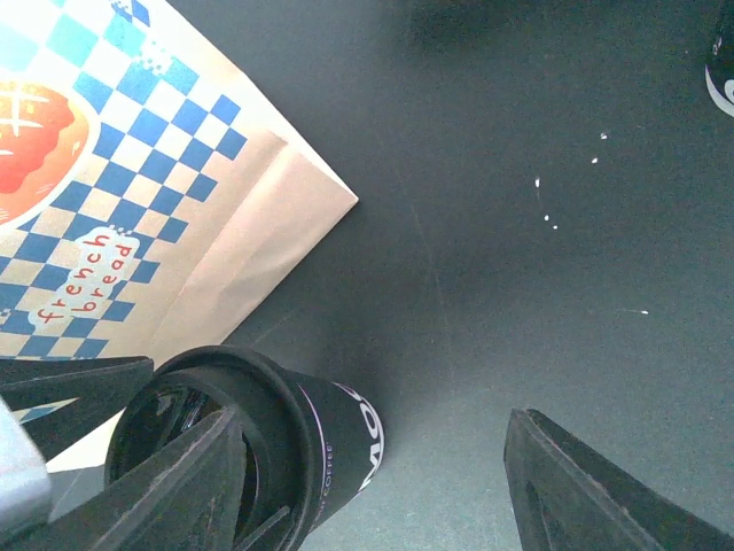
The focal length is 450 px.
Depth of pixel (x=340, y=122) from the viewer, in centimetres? The camera is separated from pixel (x=340, y=122) by 30.4 centimetres.
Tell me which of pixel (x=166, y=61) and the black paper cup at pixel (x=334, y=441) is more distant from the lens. Between pixel (x=166, y=61) and the black paper cup at pixel (x=334, y=441), the greater distance from the camera belongs to the black paper cup at pixel (x=334, y=441).
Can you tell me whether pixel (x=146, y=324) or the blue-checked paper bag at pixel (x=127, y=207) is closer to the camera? Comparing pixel (x=146, y=324) and the blue-checked paper bag at pixel (x=127, y=207), the smaller distance from the camera belongs to the blue-checked paper bag at pixel (x=127, y=207).
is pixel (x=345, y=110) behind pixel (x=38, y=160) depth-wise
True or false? True
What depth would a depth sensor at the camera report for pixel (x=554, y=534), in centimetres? The estimated depth of pixel (x=554, y=534) from the camera is 8.1 centimetres.
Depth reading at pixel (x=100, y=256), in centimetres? The camera is separated from pixel (x=100, y=256) by 18.2 centimetres.
